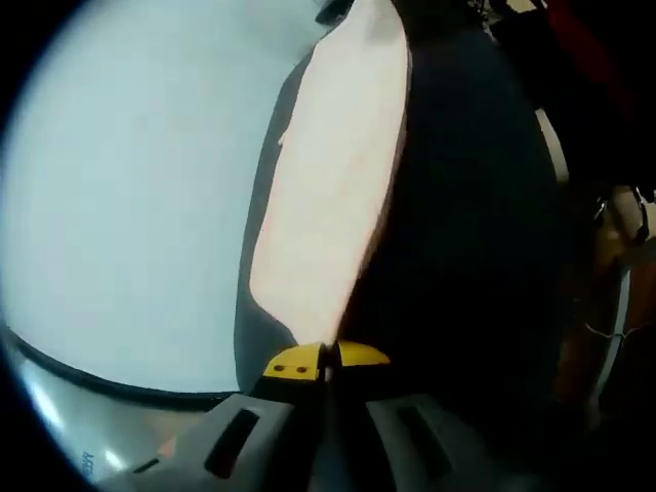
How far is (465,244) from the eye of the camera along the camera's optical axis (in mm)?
119

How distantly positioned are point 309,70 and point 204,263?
61.1cm

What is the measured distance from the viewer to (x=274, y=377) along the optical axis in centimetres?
7.5

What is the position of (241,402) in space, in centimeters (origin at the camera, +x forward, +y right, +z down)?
(5.4, -3.1, 5.2)

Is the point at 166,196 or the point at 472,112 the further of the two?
the point at 166,196

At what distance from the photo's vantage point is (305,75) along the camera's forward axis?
410mm

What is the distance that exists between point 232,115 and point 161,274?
22.27 inches

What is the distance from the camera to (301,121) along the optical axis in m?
0.350

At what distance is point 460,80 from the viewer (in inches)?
4.67

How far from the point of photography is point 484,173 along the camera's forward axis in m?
0.109

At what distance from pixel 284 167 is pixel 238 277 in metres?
0.404

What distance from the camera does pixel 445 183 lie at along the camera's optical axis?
135 millimetres

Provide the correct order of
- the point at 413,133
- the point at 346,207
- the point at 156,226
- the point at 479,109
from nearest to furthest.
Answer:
the point at 479,109 → the point at 413,133 → the point at 346,207 → the point at 156,226

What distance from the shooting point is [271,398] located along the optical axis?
0.201 feet

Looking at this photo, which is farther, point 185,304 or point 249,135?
point 249,135

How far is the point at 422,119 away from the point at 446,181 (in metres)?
0.068

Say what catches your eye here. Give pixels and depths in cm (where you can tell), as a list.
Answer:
- towel [333,185]: 24.1 cm
- white bench [133,205]

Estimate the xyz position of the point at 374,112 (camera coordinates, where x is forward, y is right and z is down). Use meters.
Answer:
(0.202, 0.046, -0.148)
